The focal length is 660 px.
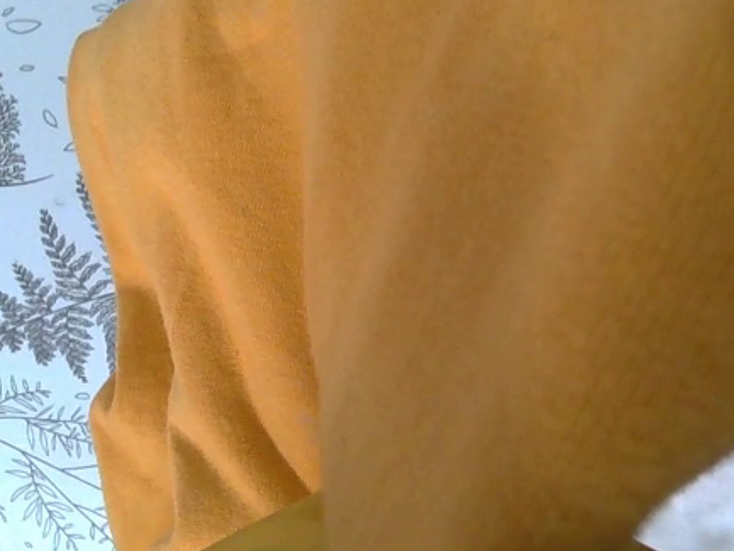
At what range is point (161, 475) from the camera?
0.152 m

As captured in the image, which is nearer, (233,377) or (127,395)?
(233,377)

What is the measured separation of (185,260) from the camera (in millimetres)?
119

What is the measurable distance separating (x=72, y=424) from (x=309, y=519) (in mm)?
193

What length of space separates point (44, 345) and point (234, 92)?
0.168 metres

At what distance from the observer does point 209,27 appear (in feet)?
0.371

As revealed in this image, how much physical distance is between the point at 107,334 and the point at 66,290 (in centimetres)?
2.1

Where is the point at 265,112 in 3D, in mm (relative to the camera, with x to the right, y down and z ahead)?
(-17, -27, 109)

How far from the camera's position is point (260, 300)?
0.111 meters

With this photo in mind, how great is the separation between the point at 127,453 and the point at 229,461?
5.3 centimetres

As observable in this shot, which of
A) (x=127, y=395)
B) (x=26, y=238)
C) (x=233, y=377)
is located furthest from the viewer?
(x=26, y=238)

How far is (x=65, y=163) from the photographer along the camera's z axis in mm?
233

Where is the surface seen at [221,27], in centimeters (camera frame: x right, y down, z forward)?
(-2.5, -4.2, 11.2)

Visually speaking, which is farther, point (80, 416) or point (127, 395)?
point (80, 416)

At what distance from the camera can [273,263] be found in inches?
4.31

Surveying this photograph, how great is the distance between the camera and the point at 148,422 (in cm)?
15.5

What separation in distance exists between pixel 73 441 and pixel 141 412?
0.349 ft

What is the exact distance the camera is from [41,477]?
0.246 meters

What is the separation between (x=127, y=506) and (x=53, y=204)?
121 mm

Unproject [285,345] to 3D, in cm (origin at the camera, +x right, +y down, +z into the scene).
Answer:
(-1.3, 1.1, 11.0)

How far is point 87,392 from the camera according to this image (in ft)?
0.794

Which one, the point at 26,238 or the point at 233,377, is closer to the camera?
the point at 233,377

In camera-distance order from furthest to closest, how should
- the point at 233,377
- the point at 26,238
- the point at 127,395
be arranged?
the point at 26,238, the point at 127,395, the point at 233,377
